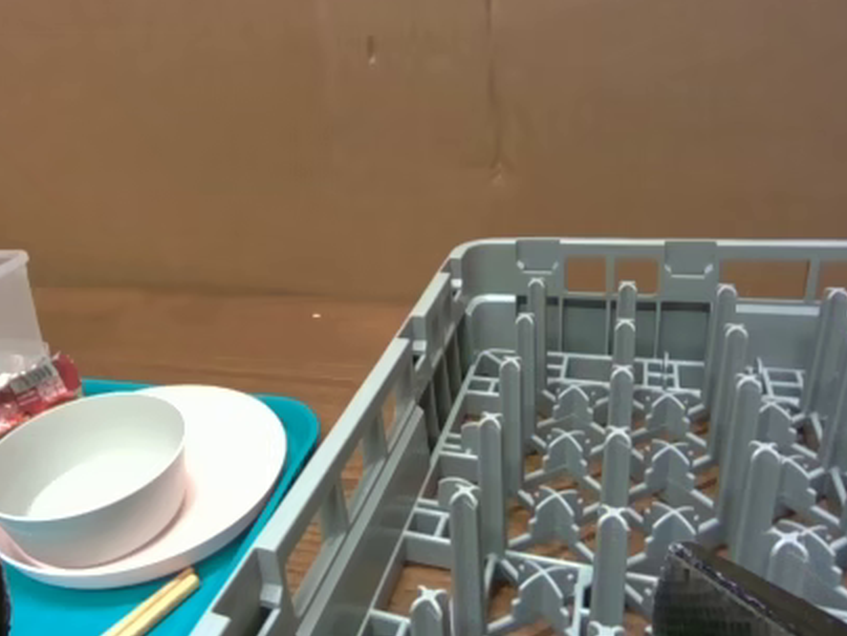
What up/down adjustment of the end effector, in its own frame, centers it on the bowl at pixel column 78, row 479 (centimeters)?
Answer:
The up/down move of the end effector in its own frame that lines it up with the bowl at pixel column 78, row 479 is 19.6 cm down.
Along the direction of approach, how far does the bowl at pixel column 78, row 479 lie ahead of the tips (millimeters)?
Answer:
The bowl at pixel column 78, row 479 is 280 mm ahead.
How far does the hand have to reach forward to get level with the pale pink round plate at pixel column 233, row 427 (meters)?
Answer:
Approximately 0.315 m.
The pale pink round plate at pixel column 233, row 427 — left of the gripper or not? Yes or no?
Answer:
Yes
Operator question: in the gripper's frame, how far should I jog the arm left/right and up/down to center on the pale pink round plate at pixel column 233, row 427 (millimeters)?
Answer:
Move 65 mm to the left and 179 mm down.
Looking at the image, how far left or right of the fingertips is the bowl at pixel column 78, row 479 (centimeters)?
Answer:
16.0 cm to the left, approximately.
